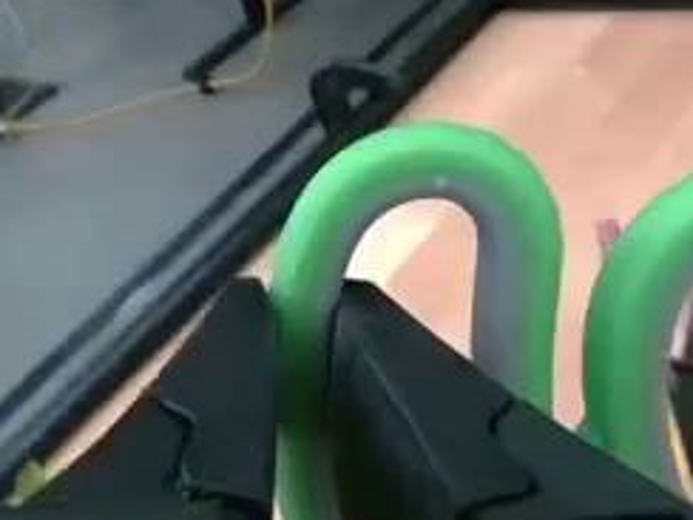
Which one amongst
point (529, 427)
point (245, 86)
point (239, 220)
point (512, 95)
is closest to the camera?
point (529, 427)

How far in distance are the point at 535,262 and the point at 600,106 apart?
0.551 m

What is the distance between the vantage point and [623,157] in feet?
1.884

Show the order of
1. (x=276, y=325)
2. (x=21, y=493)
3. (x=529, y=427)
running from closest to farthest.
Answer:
1. (x=529, y=427)
2. (x=276, y=325)
3. (x=21, y=493)

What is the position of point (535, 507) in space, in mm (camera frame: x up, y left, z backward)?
(-16, -12, -63)

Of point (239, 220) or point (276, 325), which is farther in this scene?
point (239, 220)

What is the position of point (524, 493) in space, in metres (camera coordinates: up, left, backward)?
(-0.015, -0.011, -0.065)

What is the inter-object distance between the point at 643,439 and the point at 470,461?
0.038 m

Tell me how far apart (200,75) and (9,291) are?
3.596 ft

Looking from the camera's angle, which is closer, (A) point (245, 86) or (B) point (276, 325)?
(B) point (276, 325)

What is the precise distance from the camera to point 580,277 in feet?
1.653

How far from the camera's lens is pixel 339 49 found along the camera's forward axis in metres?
2.954

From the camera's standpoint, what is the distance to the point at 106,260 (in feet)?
7.630

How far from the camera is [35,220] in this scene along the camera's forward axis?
8.546 feet

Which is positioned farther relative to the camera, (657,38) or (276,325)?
(657,38)

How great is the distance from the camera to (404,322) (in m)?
0.096

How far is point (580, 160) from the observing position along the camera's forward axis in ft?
1.913

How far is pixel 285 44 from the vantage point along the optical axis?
3108 mm

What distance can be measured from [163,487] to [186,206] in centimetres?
242.3

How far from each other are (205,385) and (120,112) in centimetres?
311.7

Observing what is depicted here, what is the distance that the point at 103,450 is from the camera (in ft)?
0.216

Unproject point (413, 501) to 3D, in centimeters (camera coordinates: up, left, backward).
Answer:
(-1.9, -0.5, -7.7)

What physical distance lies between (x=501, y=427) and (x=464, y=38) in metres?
0.714
